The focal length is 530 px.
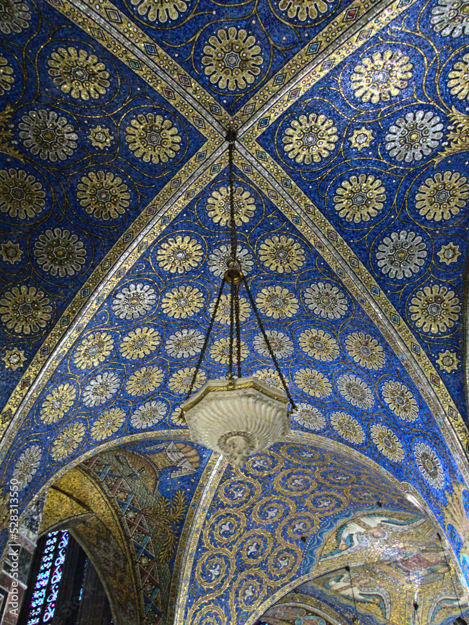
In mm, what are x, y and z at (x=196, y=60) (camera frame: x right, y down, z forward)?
(-324, -2158, 4543)

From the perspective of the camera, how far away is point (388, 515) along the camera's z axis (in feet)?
27.0

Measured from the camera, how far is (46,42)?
4.29 metres

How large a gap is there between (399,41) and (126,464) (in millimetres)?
6185

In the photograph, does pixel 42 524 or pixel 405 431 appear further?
pixel 42 524

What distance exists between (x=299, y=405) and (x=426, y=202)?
3.06 m

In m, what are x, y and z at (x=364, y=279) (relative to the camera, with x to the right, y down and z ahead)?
(1.38, -0.35, 5.60)

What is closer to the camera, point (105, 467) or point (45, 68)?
point (45, 68)

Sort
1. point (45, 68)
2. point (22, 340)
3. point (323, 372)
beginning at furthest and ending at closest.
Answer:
point (323, 372) > point (22, 340) > point (45, 68)

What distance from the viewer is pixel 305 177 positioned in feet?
17.2

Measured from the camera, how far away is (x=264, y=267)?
5.88 meters

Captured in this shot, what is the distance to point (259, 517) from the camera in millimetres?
8148

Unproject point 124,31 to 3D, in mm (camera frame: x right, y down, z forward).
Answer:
(-903, -2301, 4336)

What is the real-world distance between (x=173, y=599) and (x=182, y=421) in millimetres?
2774

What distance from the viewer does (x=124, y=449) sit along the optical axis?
7441 mm

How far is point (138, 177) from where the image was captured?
5137mm

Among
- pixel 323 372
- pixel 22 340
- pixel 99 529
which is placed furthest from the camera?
pixel 99 529

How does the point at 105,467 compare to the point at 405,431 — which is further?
the point at 105,467

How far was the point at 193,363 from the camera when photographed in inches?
260

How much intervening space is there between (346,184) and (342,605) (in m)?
8.43

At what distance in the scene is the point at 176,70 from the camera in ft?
15.0

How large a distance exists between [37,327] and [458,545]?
4.87 m

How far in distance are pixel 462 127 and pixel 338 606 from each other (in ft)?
29.5
